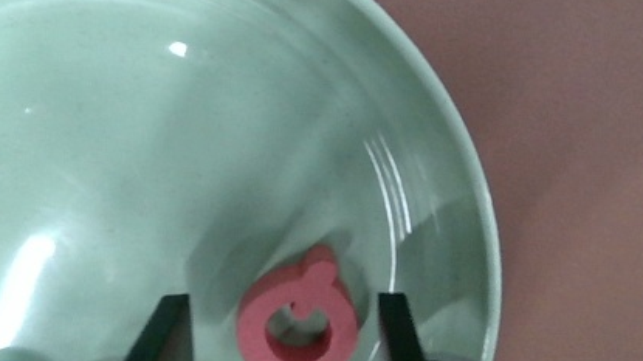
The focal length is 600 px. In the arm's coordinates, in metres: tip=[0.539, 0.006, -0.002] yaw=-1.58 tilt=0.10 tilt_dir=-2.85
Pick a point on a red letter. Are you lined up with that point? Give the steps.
Red letter: at (296, 321)
Spot straight below the gripper: (283, 321)
Error right in the picture: about 0.004 m
Error up in the picture: about 0.000 m
Picture right, in the arm's axes = (cos(yaw), sin(yaw)) = (cos(-1.58), sin(-1.58)) = (-0.009, -1.000)
Picture up, in the arm's axes = (-sin(yaw), cos(yaw)) = (1.000, -0.009)
Move = error right * picture right + error up * picture up = 0.004 * (-0.009, -1.000) + 0.000 * (1.000, -0.009) = (0.000, -0.004) m
Target = tip + move = (0.539, 0.006) + (0.000, -0.004) = (0.539, 0.002) m
Length of the move = sqrt(0.000^2 + (-0.004)^2) = 0.004 m
Lined up (within 0.02 m)? 0.004 < 0.02, so yes
